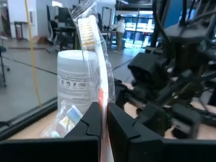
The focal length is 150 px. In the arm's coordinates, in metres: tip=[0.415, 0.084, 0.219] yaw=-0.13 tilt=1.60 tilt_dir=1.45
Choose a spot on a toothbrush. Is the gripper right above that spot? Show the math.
Toothbrush: pixel (90, 49)
Spot straight below the gripper: (103, 107)
Error right in the picture: about -0.013 m
Error up in the picture: about 0.034 m
Picture right, in the arm's axes = (cos(yaw), sin(yaw)) = (cos(-0.13), sin(-0.13)) = (0.992, -0.130)
Picture up, in the arm's axes = (-sin(yaw), cos(yaw)) = (0.130, 0.992)
Move = error right * picture right + error up * picture up = -0.013 * (0.992, -0.130) + 0.034 * (0.130, 0.992) = (-0.008, 0.035) m
Goal = tip + move = (0.415, 0.084) + (-0.008, 0.035) = (0.407, 0.119) m
Length of the move = sqrt((-0.008)^2 + 0.035^2) = 0.036 m
Lined up (within 0.02 m)? 0.036 >= 0.02, so no
